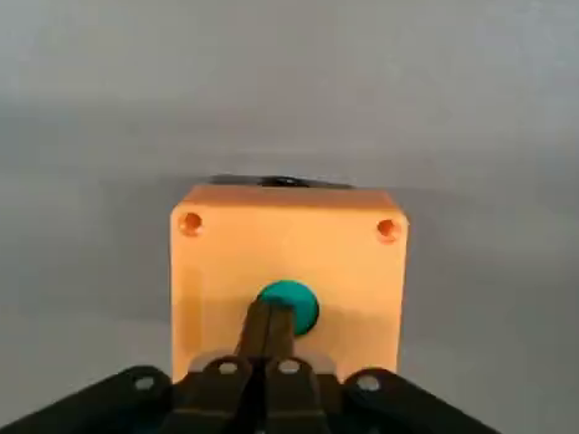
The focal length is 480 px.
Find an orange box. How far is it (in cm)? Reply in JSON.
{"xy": [240, 239], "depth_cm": 16.1}
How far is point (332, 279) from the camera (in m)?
0.162
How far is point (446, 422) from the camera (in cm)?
8.9
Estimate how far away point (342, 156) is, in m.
0.234
